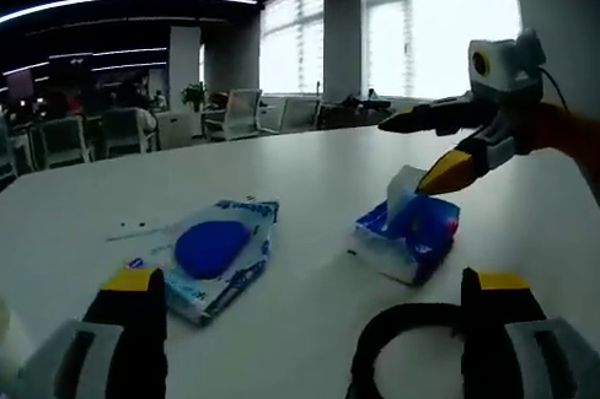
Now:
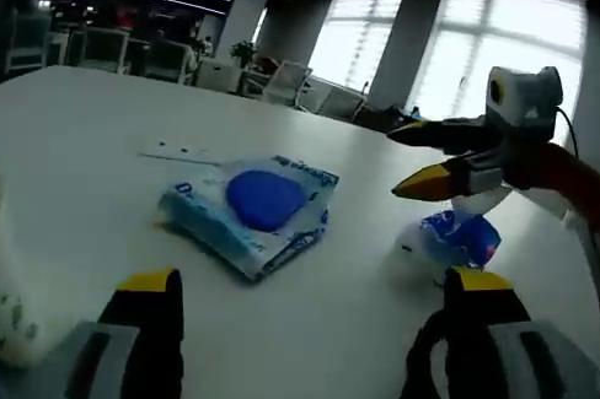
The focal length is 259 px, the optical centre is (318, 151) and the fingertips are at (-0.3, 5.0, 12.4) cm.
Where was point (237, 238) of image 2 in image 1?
[181, 293]
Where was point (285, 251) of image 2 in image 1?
[226, 291]
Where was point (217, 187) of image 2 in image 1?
[165, 251]
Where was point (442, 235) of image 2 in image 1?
[378, 231]
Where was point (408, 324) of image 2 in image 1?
[355, 327]
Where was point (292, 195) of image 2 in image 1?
[234, 236]
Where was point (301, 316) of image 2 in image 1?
[246, 343]
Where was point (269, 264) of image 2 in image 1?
[212, 307]
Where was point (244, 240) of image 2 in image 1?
[187, 293]
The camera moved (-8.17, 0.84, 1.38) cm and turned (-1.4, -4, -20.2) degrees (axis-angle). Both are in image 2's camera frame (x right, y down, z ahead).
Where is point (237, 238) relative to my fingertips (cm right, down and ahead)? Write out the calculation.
In image 1: (181, 293)
Lens distortion: too large to triangulate
Depth ≈ 17.9 cm
Right of the camera ≈ -6.0 cm
Down from the camera ≈ 6.5 cm
Offset = (right, down, depth) - fingertips = (-6.0, 6.5, 17.9) - (-0.3, 5.0, 12.4) = (-5.7, 1.5, 5.5) cm
Between the fingers? no
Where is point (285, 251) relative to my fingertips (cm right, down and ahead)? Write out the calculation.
In image 1: (226, 291)
Lens distortion: too large to triangulate
Depth ≈ 20.1 cm
Right of the camera ≈ -2.7 cm
Down from the camera ≈ 8.2 cm
Offset = (right, down, depth) - fingertips = (-2.7, 8.2, 20.1) - (-0.3, 5.0, 12.4) = (-2.4, 3.2, 7.7) cm
Between the fingers? no
